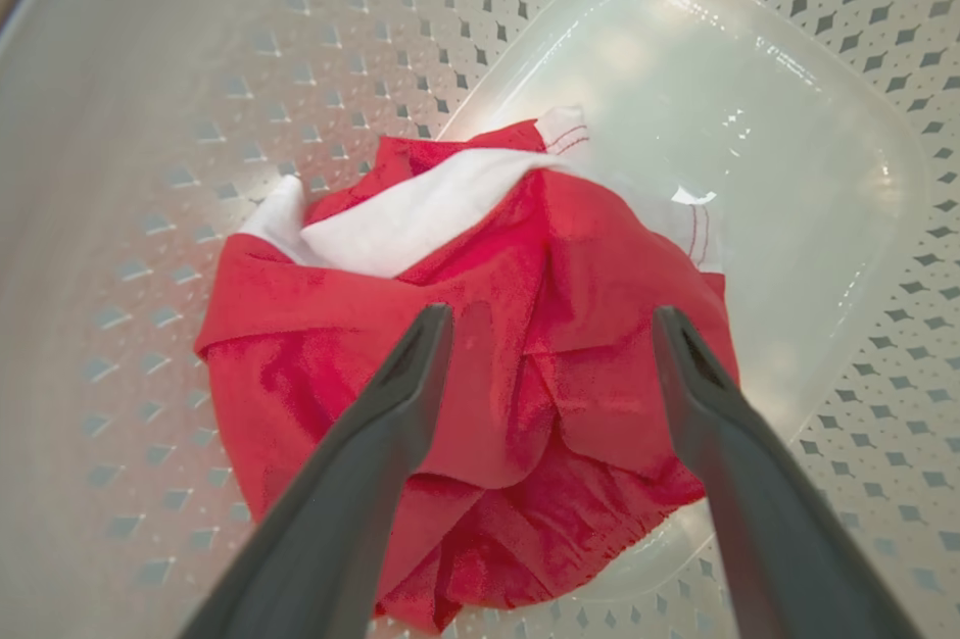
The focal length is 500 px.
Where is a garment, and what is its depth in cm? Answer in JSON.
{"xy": [539, 403], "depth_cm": 15.3}
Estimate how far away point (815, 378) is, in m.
0.224
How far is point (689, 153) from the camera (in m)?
0.223
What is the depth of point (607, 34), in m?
0.214
